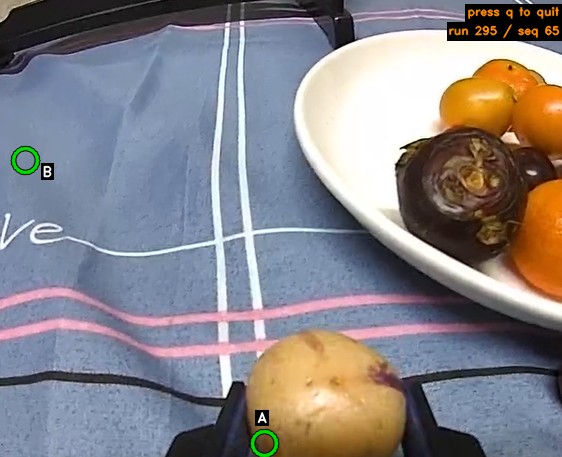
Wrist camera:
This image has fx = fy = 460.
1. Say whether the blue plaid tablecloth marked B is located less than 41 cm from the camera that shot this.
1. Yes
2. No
1
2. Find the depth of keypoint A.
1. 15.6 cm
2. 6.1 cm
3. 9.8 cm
3
